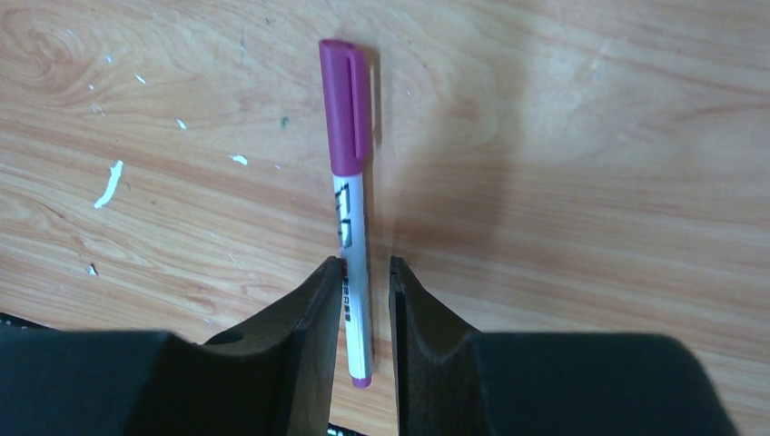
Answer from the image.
- the magenta cap near (343, 63) along-axis distance ahead of gripper: 3 centimeters
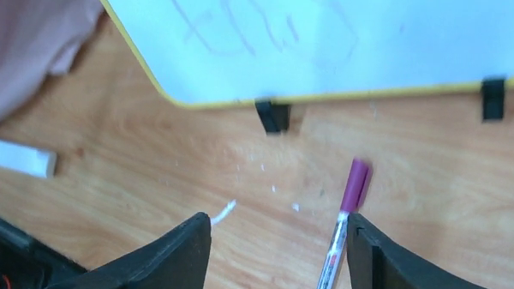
- the magenta cap near (358, 180) along-axis distance ahead of gripper: 9 centimeters
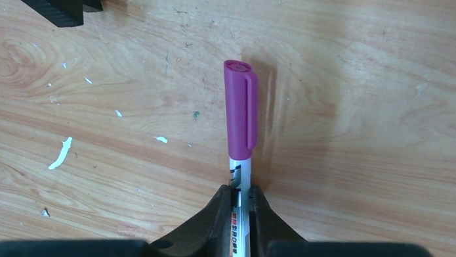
- the magenta cap near (241, 78) along-axis distance ahead of gripper: 1 centimeter
